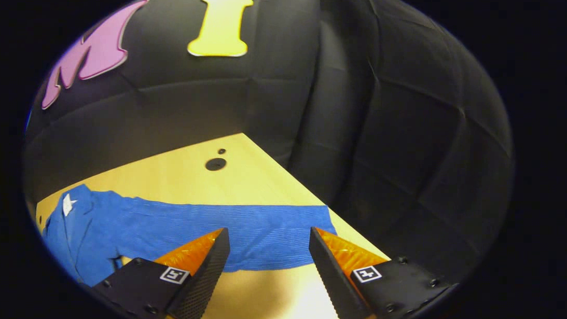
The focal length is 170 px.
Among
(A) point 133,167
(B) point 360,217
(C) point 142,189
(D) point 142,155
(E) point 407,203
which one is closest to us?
(C) point 142,189

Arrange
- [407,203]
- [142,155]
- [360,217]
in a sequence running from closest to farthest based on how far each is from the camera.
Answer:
[142,155]
[407,203]
[360,217]

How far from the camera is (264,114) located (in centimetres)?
55.3

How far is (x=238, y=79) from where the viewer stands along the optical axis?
1.345 ft

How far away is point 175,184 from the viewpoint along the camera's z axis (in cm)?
29.3

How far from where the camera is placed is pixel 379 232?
0.560m

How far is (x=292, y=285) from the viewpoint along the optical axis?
15.5 centimetres

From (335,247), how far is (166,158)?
461mm

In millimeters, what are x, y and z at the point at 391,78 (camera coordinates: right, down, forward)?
(390, -326, 423)

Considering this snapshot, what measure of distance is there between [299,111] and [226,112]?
304 mm

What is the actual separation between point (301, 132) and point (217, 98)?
1.296 ft

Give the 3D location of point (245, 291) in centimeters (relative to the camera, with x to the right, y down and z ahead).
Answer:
(-4.2, 18.6, 13.8)

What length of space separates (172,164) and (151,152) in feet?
0.359

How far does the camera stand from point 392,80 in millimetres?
423

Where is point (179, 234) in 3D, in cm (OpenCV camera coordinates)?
(-15.9, 13.2, 19.4)

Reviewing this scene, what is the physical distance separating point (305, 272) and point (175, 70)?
0.526 meters

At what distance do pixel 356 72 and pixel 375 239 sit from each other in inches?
30.59

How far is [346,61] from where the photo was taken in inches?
19.19

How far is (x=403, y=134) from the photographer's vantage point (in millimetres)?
451

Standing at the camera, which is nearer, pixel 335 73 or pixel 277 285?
pixel 277 285

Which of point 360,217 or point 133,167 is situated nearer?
point 133,167

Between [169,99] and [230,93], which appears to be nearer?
[169,99]

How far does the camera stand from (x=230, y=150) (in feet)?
1.471
